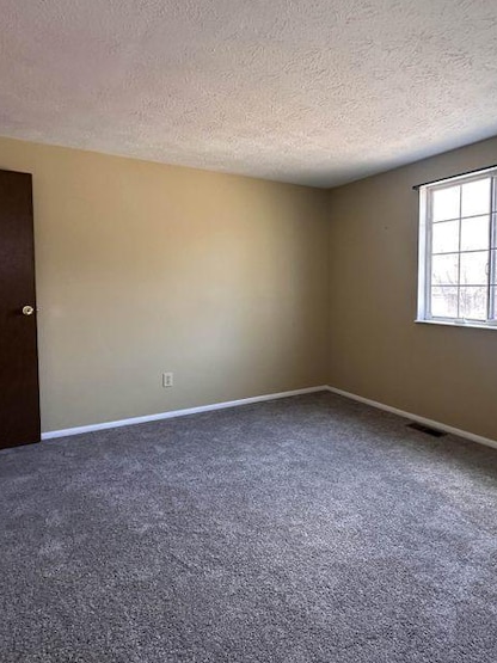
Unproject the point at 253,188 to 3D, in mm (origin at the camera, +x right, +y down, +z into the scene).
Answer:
(73, -1472, 4303)

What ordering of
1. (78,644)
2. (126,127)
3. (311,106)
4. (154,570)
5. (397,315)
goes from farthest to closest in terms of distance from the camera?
(397,315) → (126,127) → (311,106) → (154,570) → (78,644)

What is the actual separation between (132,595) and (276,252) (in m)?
3.38

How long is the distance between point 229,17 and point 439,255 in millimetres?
2590

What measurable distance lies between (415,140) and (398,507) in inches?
99.8

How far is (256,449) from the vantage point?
324 cm

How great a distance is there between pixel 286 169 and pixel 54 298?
2.30 m

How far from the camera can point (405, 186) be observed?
3681 millimetres

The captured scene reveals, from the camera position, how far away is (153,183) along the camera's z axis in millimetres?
3839

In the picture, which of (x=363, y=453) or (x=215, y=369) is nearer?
(x=363, y=453)

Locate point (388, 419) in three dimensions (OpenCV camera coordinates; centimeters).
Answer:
(128, 79, 378)

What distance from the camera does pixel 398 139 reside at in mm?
3008

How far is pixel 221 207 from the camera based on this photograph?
4164 millimetres

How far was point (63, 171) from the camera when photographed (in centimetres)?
352

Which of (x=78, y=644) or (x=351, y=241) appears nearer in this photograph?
(x=78, y=644)

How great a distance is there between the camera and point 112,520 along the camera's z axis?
2.36m

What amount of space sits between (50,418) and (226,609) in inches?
98.9

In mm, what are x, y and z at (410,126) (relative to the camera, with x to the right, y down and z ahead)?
(1110, -1406, 2747)

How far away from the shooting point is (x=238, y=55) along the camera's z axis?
197 cm

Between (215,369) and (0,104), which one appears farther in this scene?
(215,369)

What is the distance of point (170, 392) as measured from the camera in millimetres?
4112

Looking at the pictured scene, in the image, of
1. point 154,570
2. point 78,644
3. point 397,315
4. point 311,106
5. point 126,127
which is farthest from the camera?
point 397,315

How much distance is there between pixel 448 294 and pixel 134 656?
3167mm
